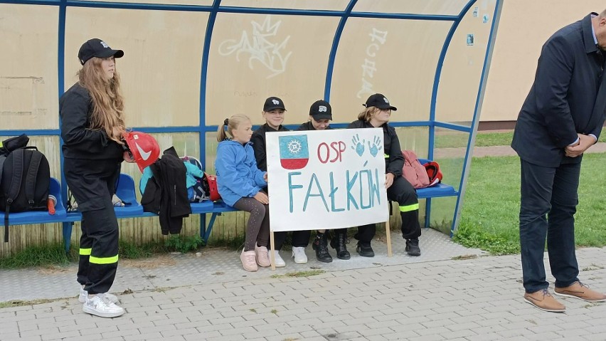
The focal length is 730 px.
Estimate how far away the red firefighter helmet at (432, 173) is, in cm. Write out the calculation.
Opposite edges: (430, 161), (436, 184)
True size ≈ 23.3 cm
Size in pixels = √((436 − 430)² + (184 − 161)²) = 24 px
Distance from the camera = focal length × true size ÷ size in pixels = 730 × 23.3 ÷ 24 = 708.7 cm
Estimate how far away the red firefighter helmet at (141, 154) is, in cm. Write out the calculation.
Opposite edges: (125, 133), (142, 171)
True size ≈ 28.2 cm
Size in pixels = √((142 − 125)² + (171 − 133)²) = 42 px
Distance from the camera = focal length × true size ÷ size in pixels = 730 × 28.2 ÷ 42 = 490.1 cm
